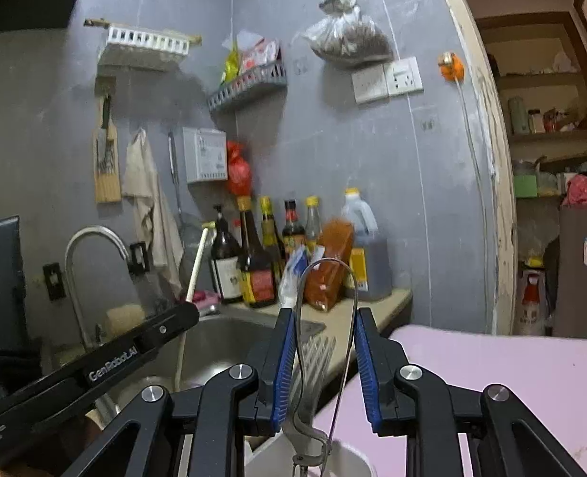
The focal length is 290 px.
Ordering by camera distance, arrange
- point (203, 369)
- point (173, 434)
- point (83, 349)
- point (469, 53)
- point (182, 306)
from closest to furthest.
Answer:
point (173, 434), point (182, 306), point (469, 53), point (83, 349), point (203, 369)

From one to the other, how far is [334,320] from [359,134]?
17.36 inches

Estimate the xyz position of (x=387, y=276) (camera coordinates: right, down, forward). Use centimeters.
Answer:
(21.3, 8.6, 63.7)

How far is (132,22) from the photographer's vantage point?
2.020 feet

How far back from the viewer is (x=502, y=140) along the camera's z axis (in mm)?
481

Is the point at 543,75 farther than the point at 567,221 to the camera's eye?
Yes

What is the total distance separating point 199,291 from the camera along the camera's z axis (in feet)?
2.582

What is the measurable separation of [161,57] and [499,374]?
3.243ft

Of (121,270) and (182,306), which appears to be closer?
(182,306)

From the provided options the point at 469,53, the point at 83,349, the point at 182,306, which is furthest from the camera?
the point at 83,349

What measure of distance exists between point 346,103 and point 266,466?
74.4cm

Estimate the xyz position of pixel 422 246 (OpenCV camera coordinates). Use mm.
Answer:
(296, 18, 626)

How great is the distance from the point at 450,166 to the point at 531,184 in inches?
47.89

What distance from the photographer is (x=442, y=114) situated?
54.1 cm

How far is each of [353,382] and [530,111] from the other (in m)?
1.930

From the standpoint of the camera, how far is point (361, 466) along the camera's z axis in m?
0.099

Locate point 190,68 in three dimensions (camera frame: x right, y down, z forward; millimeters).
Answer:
(-349, -553, 802)

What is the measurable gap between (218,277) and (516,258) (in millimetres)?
744

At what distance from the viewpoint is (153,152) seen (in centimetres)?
72.8

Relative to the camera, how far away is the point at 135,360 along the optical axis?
0.111 m

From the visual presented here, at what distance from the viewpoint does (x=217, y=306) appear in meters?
0.757

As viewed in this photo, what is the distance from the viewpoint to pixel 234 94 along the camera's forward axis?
783mm

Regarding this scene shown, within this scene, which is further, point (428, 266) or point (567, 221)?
point (567, 221)
